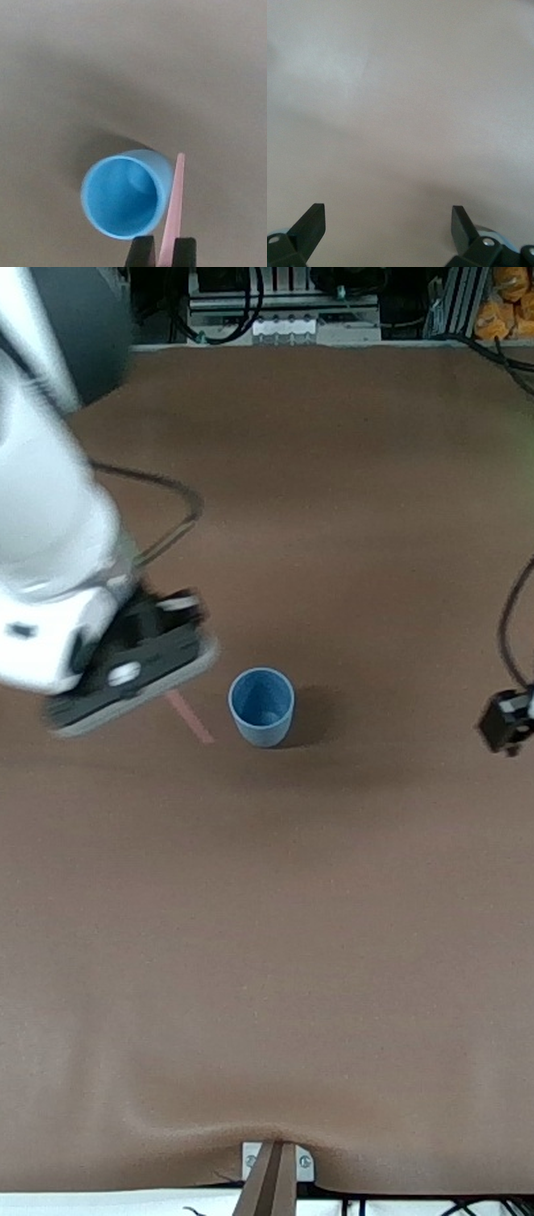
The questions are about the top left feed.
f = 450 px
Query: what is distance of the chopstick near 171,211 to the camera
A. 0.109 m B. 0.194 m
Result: B
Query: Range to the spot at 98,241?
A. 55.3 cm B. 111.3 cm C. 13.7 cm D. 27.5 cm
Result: A
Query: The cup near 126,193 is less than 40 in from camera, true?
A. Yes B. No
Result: A
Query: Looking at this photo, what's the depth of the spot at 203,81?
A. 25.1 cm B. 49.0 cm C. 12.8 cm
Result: B
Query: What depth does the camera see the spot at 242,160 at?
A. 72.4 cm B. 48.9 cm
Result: B
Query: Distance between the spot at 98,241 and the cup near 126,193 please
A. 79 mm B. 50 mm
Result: A
